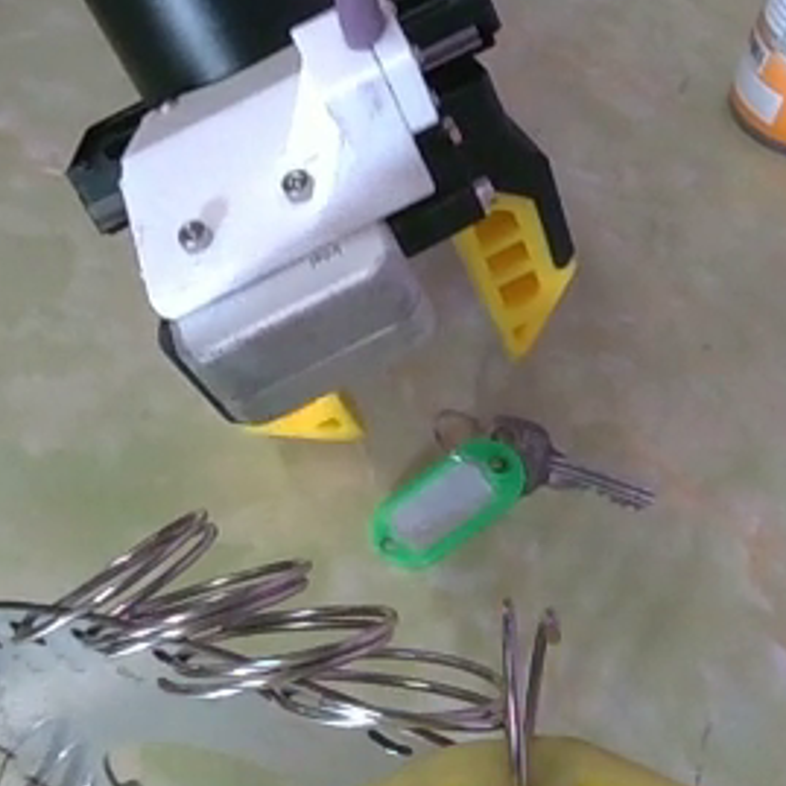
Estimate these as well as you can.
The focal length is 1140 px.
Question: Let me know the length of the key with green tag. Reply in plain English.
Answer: The length of the key with green tag is about 4.5 cm.

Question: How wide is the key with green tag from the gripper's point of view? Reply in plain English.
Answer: The key with green tag has a width of 2.2 cm.

